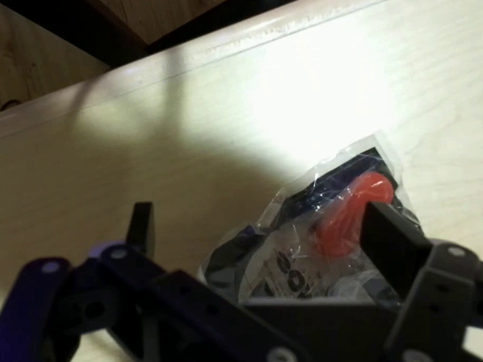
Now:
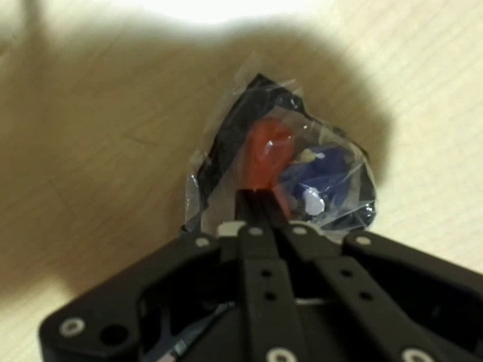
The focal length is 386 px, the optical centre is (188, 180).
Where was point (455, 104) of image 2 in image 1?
out of view
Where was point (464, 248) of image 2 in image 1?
out of view
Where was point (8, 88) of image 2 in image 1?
[214, 173]
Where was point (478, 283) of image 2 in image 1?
on the gripper
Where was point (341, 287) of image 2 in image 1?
on the gripper
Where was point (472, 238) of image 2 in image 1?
out of view
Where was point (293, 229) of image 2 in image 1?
on the gripper
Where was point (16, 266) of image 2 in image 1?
hidden
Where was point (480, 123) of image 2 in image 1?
out of view
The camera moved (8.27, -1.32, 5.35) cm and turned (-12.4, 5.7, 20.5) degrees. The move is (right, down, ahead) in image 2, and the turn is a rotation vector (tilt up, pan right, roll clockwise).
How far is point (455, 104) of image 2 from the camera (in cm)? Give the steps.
Same point in image 1: out of view, so can't triangulate
Depth ≈ 21.6 cm
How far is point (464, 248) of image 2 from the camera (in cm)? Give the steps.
Same point in image 1: out of view, so can't triangulate
Depth ≈ 24.3 cm
